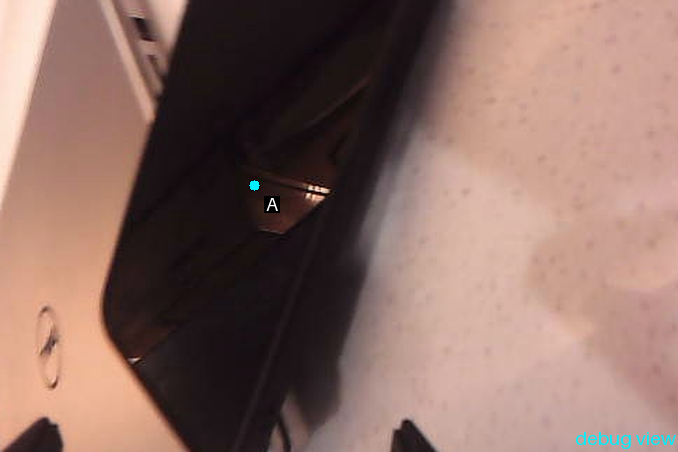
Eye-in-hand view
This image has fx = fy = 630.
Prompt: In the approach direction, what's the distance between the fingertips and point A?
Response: Ignoring sideways offset, point A is ahead of the fingertips along the tool axis by 8.6 centimeters.

